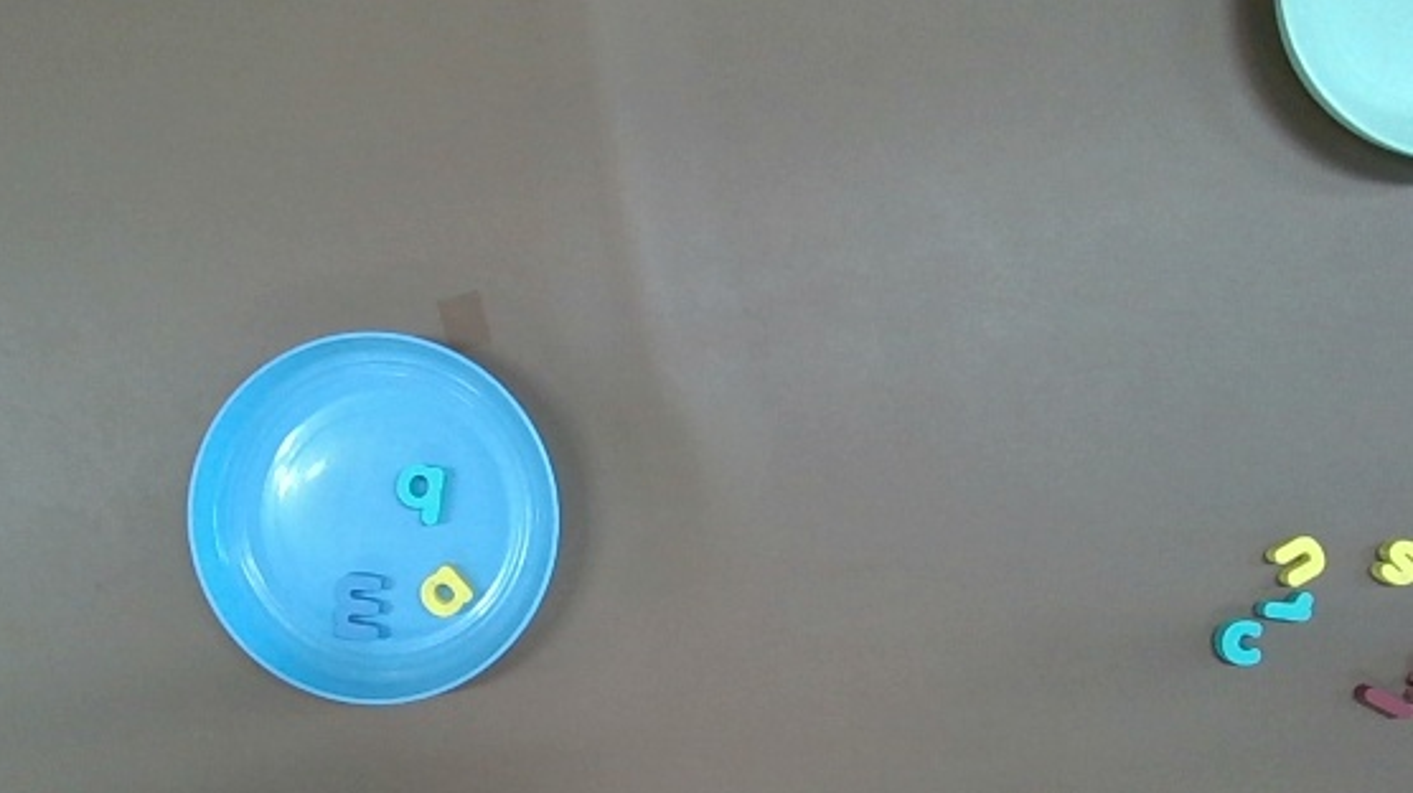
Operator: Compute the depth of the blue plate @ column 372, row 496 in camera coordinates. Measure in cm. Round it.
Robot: 54
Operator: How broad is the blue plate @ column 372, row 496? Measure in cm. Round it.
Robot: 20
